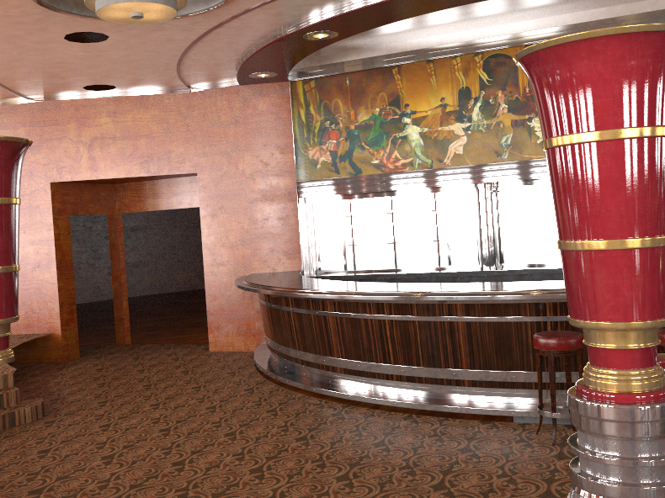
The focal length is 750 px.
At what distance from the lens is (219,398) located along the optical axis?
24.1 feet

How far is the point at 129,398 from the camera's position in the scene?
7.59 m

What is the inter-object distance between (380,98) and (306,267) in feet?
7.95

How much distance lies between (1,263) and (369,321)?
4544 millimetres

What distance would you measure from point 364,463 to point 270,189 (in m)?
5.30

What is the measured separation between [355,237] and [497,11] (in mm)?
3327

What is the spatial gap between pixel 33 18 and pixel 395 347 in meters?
4.26

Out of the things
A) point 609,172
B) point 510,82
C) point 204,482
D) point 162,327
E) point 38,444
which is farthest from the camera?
point 162,327

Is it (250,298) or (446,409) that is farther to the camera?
(250,298)

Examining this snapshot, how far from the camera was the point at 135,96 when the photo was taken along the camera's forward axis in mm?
10013

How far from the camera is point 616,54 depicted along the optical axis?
1.52m

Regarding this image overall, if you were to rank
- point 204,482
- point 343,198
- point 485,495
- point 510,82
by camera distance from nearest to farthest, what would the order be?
point 485,495 → point 204,482 → point 510,82 → point 343,198

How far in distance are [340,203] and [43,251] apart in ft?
13.5

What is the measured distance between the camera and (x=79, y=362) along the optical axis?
9887 mm

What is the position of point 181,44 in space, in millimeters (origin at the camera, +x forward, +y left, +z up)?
(7628, 1564, 2121)

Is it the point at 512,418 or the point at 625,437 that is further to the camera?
the point at 512,418

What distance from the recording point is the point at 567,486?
4543 millimetres

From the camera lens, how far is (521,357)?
6.03 m

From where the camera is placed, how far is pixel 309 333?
738cm

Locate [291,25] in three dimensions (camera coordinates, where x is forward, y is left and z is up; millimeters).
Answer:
(7241, 399, 2183)

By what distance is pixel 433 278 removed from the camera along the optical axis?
9.02 meters

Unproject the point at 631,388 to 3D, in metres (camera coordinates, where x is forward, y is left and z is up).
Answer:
(1.62, -0.64, -0.30)
